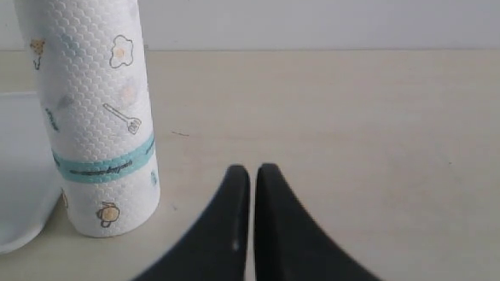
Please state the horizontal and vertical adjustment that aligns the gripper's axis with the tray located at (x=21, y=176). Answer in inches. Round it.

9 to the left / 7 down

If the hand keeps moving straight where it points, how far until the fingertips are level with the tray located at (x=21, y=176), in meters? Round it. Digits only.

0.27

